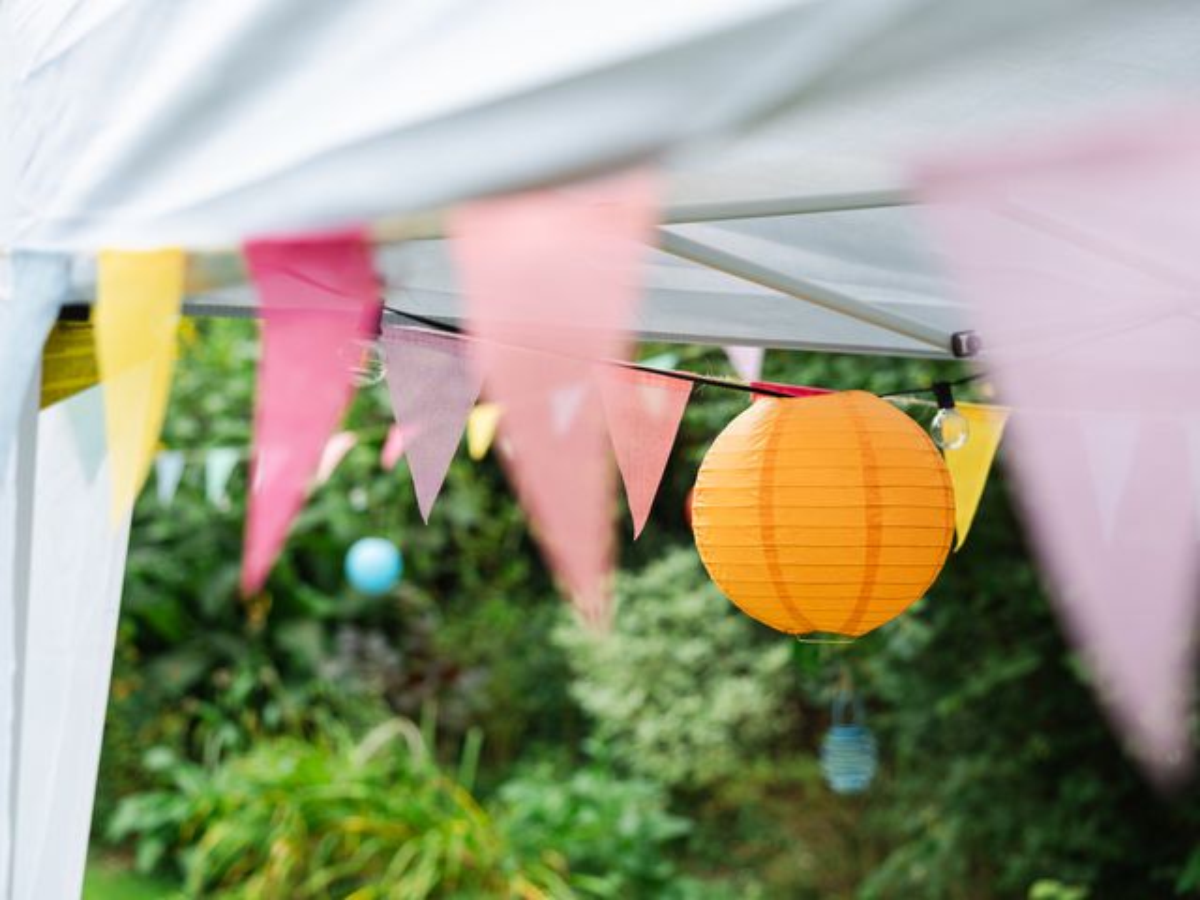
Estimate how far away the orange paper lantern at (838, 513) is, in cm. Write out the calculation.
Edges: (691, 513), (955, 513)
Physical span ~ 31.8 cm
Span in pixels = 955 - 691 = 264 px
Focal length ~ 1520 px
Distance from the camera = focal length * physical span / span in pixels = 1520 * 31.8 / 264 = 183.1 cm
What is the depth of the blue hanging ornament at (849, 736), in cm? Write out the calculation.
Edges: (849, 691), (849, 794)
Physical span ~ 32.1 cm
Span in pixels = 794 - 691 = 103 px
Distance from the camera = focal length * physical span / span in pixels = 1520 * 32.1 / 103 = 473.7 cm
